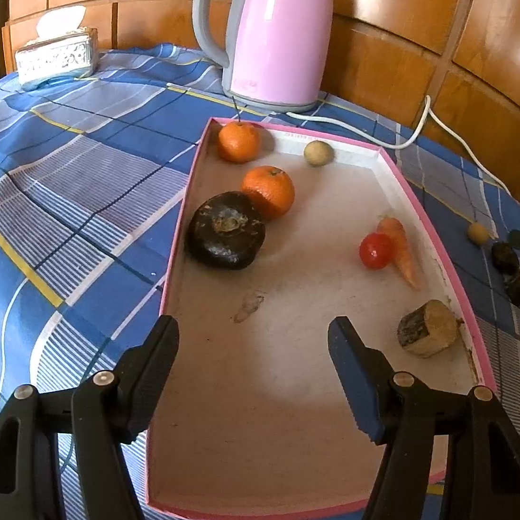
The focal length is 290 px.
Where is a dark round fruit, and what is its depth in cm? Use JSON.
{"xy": [226, 228], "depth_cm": 17.3}
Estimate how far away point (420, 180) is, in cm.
32.5
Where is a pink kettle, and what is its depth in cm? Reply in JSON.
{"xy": [271, 61], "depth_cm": 32.0}
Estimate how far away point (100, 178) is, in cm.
23.3
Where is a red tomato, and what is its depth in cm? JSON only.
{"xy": [377, 247], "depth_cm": 18.8}
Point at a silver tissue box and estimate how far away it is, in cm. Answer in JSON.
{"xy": [71, 55], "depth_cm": 39.9}
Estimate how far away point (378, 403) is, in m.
0.07
